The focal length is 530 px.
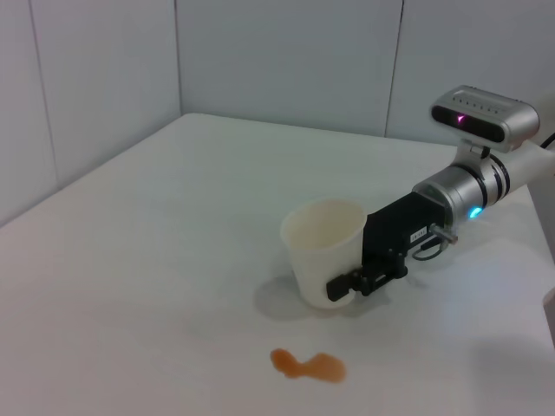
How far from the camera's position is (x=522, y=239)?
62.9 cm

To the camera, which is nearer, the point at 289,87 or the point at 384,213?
the point at 384,213

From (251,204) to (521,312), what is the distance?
1.076ft

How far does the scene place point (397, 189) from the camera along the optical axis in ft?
2.430

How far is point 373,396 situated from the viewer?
39.5 centimetres

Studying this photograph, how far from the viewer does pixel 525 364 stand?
1.429 feet

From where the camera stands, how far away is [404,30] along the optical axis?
2.803 feet

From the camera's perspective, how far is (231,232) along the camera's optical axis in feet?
1.983

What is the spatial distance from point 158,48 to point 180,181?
0.951 ft

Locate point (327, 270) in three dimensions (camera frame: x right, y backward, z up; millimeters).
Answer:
(47, -448, -52)

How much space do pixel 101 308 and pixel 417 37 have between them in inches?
25.81

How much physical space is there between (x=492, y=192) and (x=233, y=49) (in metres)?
0.564

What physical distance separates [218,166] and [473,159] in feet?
1.225

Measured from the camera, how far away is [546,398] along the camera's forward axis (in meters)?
0.403

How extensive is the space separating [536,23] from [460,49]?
0.111 m

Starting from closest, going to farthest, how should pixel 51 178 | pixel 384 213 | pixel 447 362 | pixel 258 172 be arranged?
pixel 447 362, pixel 384 213, pixel 51 178, pixel 258 172

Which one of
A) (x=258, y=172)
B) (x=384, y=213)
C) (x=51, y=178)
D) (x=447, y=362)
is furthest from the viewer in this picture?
(x=258, y=172)

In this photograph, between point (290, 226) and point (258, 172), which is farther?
point (258, 172)

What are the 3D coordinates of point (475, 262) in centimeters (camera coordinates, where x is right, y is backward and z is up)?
(22.1, -57.7, -5.6)

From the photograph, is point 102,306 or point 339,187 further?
point 339,187

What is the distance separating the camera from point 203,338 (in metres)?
0.441

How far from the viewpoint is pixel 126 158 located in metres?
0.792

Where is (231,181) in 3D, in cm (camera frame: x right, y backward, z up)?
(-5.5, -73.4, 4.0)
